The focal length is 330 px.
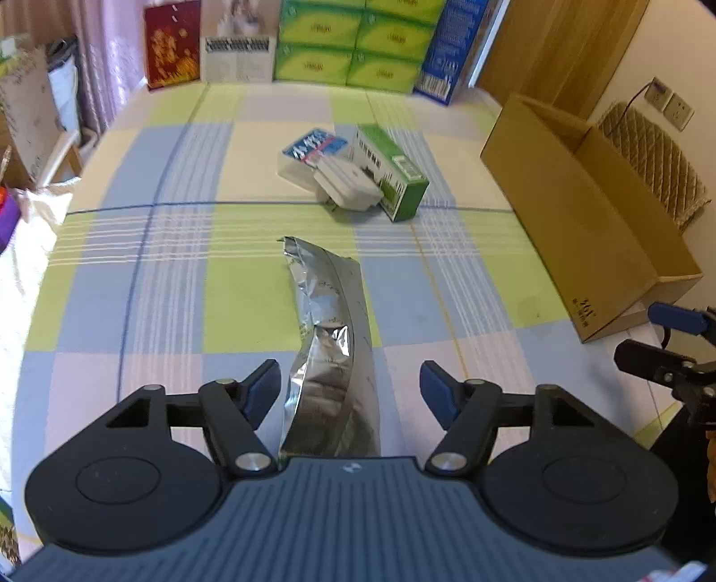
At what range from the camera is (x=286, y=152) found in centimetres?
34.0

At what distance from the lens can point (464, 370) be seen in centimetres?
27.9

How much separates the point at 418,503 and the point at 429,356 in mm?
237

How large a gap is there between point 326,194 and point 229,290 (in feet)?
0.487

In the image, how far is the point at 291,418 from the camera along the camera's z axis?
175 millimetres

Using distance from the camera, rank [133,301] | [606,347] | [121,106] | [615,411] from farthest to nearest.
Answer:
[121,106]
[606,347]
[615,411]
[133,301]

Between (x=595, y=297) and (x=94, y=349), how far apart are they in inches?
19.33

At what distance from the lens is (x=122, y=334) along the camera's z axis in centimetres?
22.5

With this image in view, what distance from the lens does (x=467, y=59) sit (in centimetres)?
49.7

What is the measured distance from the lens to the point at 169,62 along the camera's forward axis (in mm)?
381

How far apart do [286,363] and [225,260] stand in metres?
0.113

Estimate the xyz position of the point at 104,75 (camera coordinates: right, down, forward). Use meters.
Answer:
(-1.065, -0.903, 0.868)

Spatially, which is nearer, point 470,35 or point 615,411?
point 615,411

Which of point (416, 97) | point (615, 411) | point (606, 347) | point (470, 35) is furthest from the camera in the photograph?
point (416, 97)

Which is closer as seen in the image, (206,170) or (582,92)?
(206,170)

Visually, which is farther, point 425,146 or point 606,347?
point 425,146

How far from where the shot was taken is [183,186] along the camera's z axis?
1.061 feet

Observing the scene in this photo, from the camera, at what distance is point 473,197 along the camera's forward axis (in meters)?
0.422

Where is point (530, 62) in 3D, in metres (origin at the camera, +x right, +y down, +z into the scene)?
(0.448, -0.588, 0.630)

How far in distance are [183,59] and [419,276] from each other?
1.652 ft

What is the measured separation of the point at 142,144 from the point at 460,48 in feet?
1.782

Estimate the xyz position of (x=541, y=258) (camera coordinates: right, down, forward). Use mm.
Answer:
(240, -42, 388)

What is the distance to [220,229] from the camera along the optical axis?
304mm
